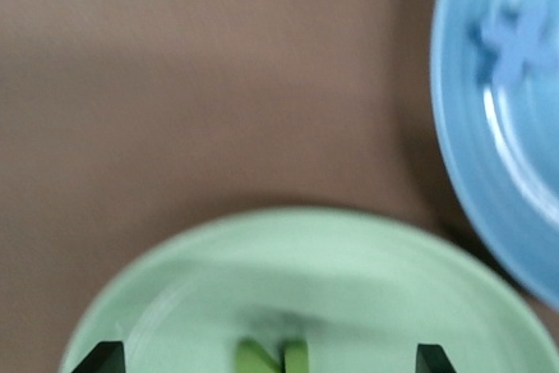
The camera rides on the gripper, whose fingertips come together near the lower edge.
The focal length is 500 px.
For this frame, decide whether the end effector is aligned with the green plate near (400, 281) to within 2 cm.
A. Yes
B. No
B
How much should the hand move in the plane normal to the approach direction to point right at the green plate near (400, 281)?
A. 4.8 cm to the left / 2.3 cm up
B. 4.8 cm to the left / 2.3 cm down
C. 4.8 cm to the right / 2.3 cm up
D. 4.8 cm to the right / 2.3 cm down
C
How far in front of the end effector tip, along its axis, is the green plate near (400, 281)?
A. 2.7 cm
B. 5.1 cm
A
